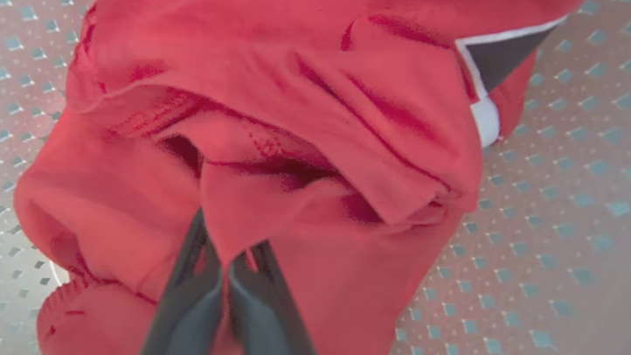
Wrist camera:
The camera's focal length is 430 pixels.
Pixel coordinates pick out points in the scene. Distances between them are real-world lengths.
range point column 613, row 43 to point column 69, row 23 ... 0.21 m
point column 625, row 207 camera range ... 0.15 m
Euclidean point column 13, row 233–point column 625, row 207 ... 0.26 m
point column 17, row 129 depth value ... 0.18 m
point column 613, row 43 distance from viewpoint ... 0.16 m
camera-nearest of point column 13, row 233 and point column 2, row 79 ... point column 2, row 79
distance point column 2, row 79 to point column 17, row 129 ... 0.03 m
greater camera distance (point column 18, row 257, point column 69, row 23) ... point column 18, row 257
